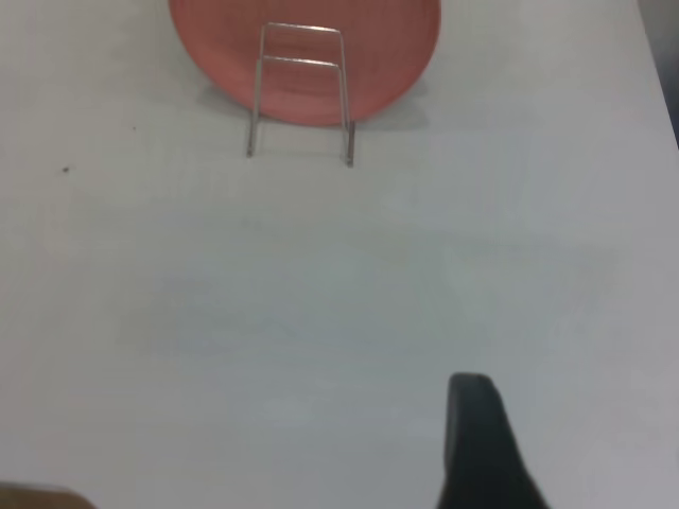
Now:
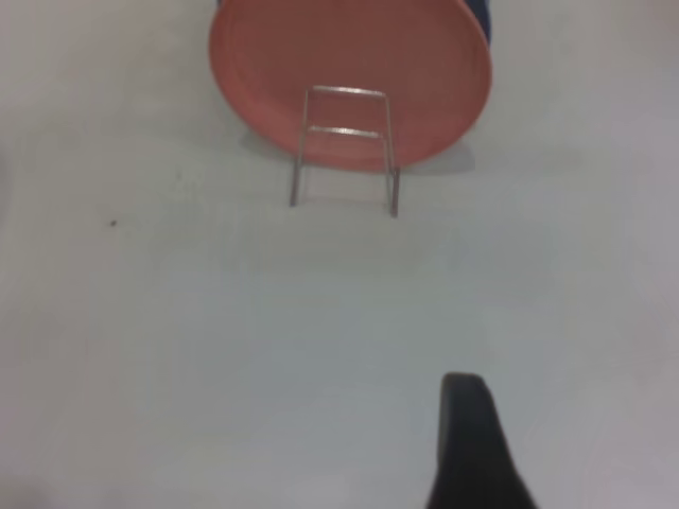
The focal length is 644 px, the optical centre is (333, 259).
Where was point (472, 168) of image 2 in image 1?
[424, 124]
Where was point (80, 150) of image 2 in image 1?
[32, 105]
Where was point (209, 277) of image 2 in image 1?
[164, 220]
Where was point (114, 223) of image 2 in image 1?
[66, 169]
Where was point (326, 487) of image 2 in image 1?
[284, 415]
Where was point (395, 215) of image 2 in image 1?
[351, 166]
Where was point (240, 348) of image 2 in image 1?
[195, 286]
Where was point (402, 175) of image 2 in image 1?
[357, 130]
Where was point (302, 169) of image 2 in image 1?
[259, 124]
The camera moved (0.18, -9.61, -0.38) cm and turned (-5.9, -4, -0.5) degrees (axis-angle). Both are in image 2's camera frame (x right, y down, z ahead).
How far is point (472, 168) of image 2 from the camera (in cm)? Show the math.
Same point in image 1: (424, 124)
Lens distortion: small
With the camera's turn undone = (424, 124) rotated by (5.9, 4, 0.5) degrees = (475, 52)
Shift in y = 52 - 168 = -116 px
Pixels from centre = 52 - 259 = -207 px
Depth = (focal length · move down - pixels from centre · move ahead) / shift = (644 · (-9.61) - (-207) · (-0.38)) / (-116) = (-6188.84 - 78.66) / (-116) = -6267.5 / (-116) = 54.0 cm
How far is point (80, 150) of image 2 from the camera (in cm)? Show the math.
Same point in image 1: (32, 105)
Lens distortion: small
With the camera's turn undone = (32, 105) rotated by (5.9, 4, 0.5) degrees = (79, 36)
Shift in y = 36 - 150 = -114 px
Pixels from centre = 36 - 259 = -223 px
Depth = (focal length · move down - pixels from centre · move ahead) / shift = (644 · (-9.61) - (-223) · (-0.38)) / (-114) = (-6188.84 - 84.74) / (-114) = -6273.58 / (-114) = 55.0 cm
